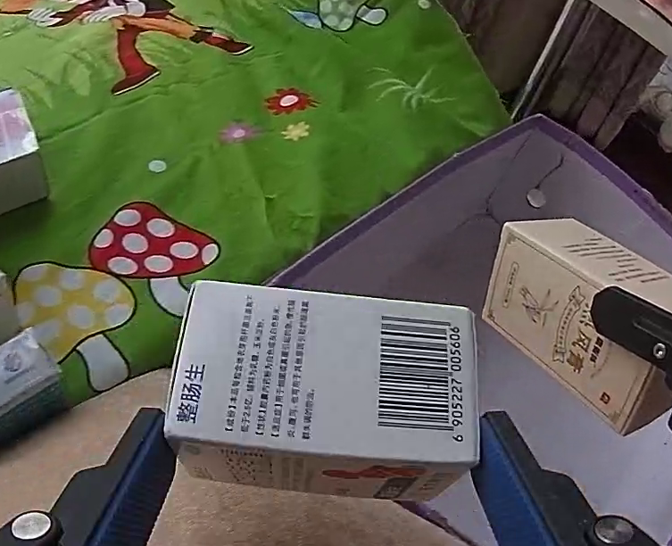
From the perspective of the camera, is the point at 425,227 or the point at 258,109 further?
the point at 425,227

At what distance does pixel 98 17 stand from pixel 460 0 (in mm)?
961

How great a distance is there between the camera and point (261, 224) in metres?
0.28

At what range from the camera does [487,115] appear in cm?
39.9

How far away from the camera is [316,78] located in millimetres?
372

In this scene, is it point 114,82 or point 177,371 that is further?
point 114,82

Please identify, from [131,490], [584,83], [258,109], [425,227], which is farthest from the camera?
[584,83]

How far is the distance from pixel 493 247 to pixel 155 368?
0.33 m

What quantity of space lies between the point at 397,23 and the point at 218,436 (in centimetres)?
39.2

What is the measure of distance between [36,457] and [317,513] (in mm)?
98

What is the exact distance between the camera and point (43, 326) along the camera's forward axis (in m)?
0.22

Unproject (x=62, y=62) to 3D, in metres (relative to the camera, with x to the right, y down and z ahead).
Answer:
(-0.192, -0.149, 0.334)

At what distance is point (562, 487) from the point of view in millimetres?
87

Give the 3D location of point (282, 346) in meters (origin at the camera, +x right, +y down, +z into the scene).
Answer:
(-0.012, 0.016, 0.118)

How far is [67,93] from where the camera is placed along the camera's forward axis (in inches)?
12.39

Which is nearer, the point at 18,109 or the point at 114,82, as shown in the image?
the point at 18,109

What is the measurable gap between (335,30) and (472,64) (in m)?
0.12

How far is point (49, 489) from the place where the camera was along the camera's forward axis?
0.470 ft

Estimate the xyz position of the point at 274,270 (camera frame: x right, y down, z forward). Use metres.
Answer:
(-0.030, -0.001, 0.266)

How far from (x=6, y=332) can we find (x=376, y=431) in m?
0.17

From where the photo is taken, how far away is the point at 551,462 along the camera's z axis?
1.138 ft

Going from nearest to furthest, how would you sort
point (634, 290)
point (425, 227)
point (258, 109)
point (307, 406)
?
point (307, 406) → point (634, 290) → point (258, 109) → point (425, 227)

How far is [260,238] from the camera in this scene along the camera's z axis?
275 mm
